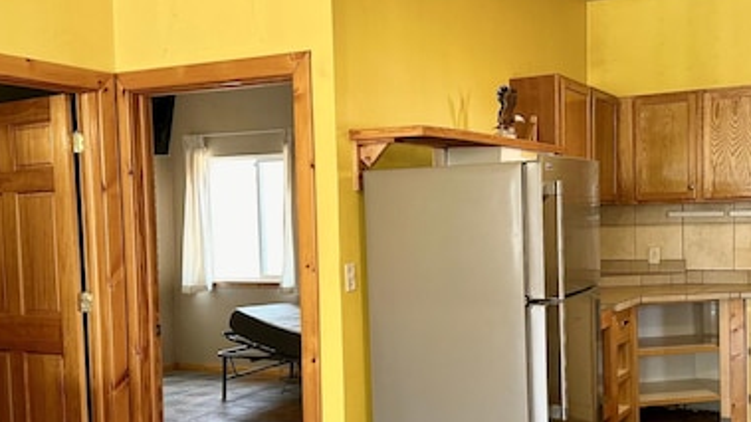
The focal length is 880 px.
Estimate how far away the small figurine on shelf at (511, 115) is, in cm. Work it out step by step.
Endpoints: (509, 85), (508, 136)
Actual size ~ 25.5 cm
Size in the image = sqrt((509 - 508)**2 + (136 - 85)**2) = 51 px
Distance = focal length * actual size / size in the image = 880 * 25.5 / 51 = 440.0 cm
